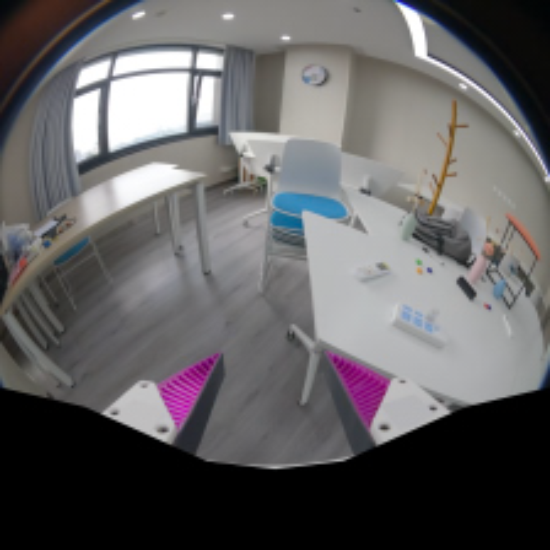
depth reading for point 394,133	212 centimeters
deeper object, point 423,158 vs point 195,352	point 423,158
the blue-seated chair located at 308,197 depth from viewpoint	137 centimeters
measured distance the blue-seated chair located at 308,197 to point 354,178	77 centimeters
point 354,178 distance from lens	178 centimeters
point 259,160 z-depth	208 centimeters
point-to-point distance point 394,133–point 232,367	328 centimeters
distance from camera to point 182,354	127 centimeters
